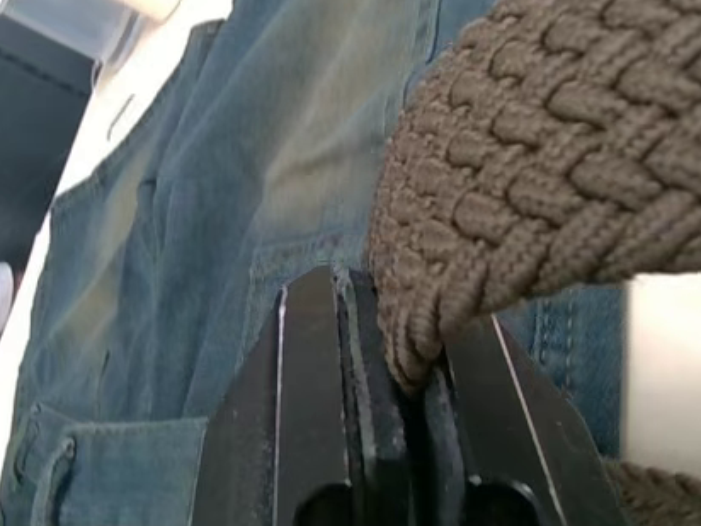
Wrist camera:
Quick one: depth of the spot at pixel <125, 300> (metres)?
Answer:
Depth: 0.377 metres.
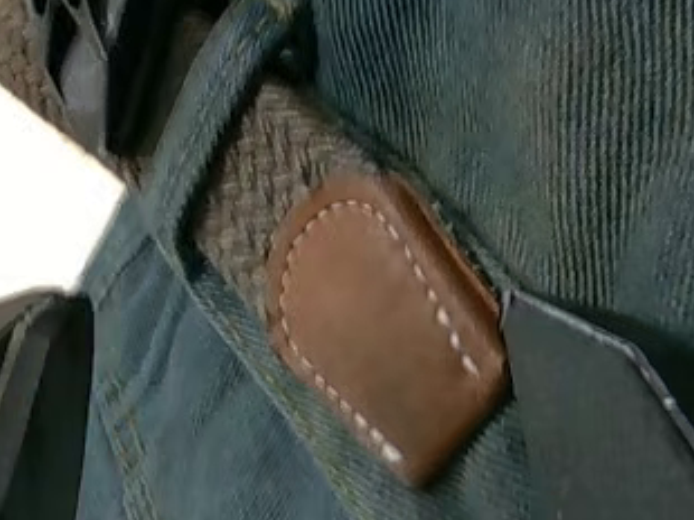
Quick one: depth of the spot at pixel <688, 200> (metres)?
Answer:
Depth: 0.093 metres.
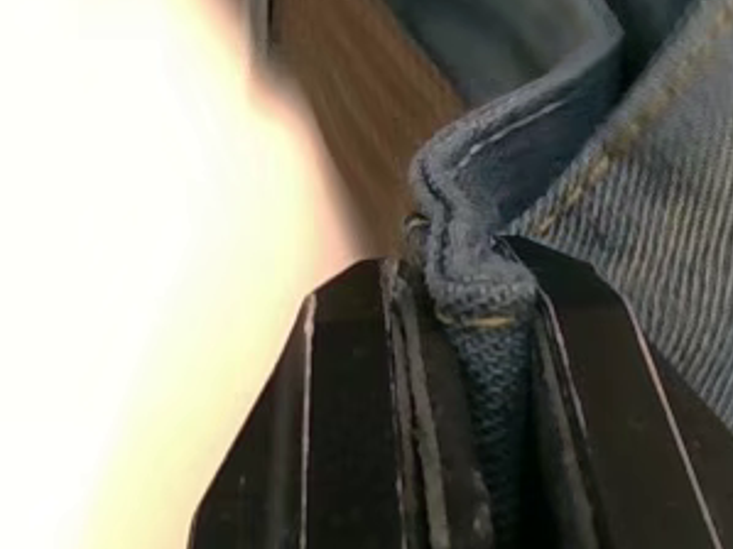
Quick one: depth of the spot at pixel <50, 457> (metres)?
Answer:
Depth: 0.190 metres.
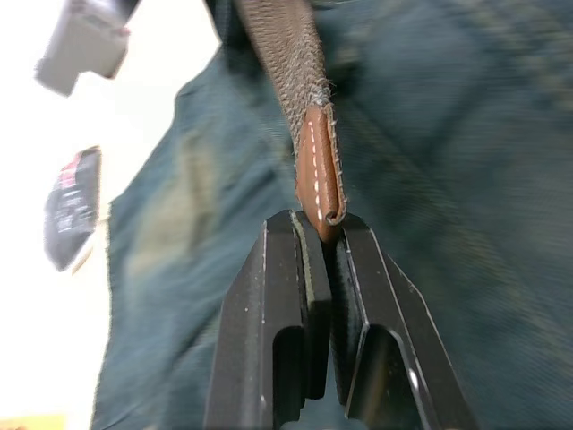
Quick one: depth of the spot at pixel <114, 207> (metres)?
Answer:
Depth: 0.412 metres.
